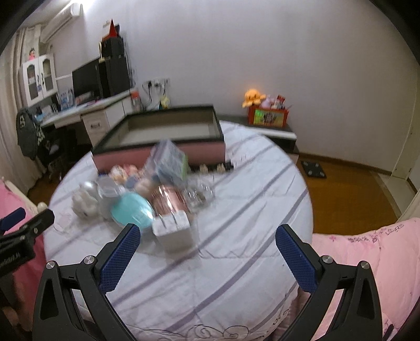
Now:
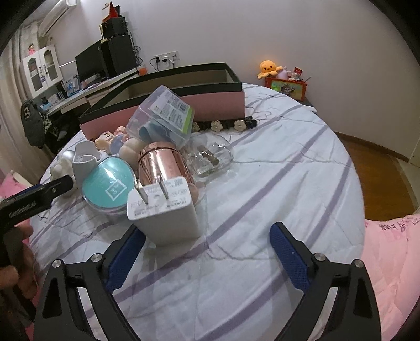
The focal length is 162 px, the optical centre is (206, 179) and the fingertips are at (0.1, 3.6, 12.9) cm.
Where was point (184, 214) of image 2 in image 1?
[185, 232]
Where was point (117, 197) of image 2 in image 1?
[141, 220]
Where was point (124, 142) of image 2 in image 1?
[137, 180]
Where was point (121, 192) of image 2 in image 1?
[143, 217]
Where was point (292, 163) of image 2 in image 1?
[256, 198]
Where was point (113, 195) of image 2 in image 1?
[138, 219]
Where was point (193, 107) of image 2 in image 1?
[187, 155]
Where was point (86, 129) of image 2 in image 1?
[98, 162]
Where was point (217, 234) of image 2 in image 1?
[205, 244]
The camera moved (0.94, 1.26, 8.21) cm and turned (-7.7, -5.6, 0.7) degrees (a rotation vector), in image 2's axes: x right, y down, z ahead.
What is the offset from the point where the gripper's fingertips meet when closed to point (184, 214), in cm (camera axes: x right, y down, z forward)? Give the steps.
Same point in image 1: (185, 232)
Lens distortion: too large to triangulate
Depth ≈ 9.3 cm
Right of the camera = (x - centre x) * depth / focal length = (184 - 206) * 9.3 / 162 = -1.3 cm
Down from the camera = (y - centre y) * depth / focal length = (214 - 179) * 9.3 / 162 = 2.0 cm
Offset = (right, down, depth) - fingertips = (-1.3, 2.0, 9.3) - (0.1, 3.6, 12.9) = (-1.4, -1.6, -3.6) cm
Between the fingers? no
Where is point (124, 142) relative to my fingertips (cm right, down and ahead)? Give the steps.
Same point in image 1: (137, 180)
Lens distortion: too large to triangulate
Depth ≈ 17.0 cm
Right of the camera ≈ -9.7 cm
Down from the camera ≈ -4.5 cm
Offset = (right, down, depth) - fingertips = (-9.7, -4.5, 17.0) - (0.1, 3.6, 12.9) = (-9.8, -8.1, 4.1) cm
Between the fingers? no
